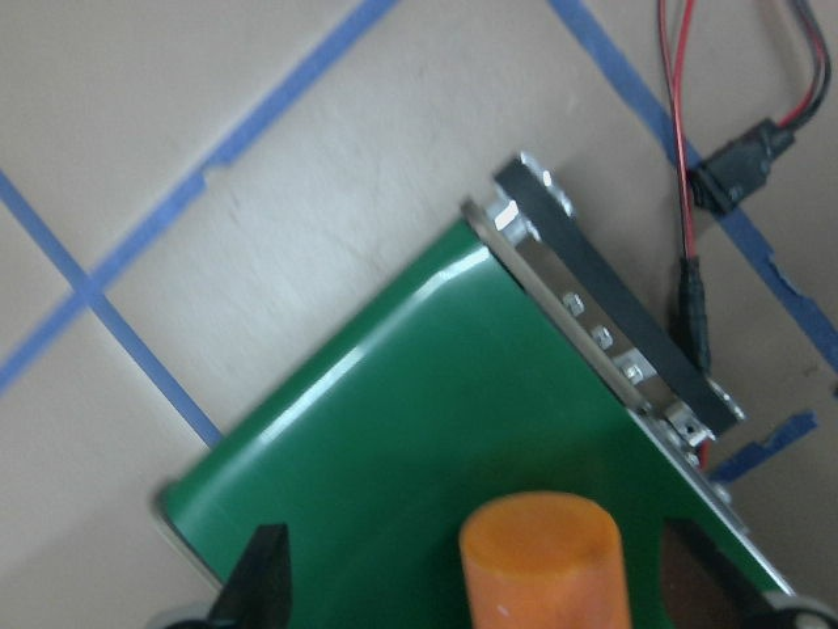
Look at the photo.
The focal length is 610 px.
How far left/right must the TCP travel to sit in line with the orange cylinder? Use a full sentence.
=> To line the gripper up with the orange cylinder, it needs to move 2.1 cm to the right.
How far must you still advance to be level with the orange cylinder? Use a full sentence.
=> Depth-wise, along the approach, the orange cylinder lies in front of the fingers by 0.8 cm.
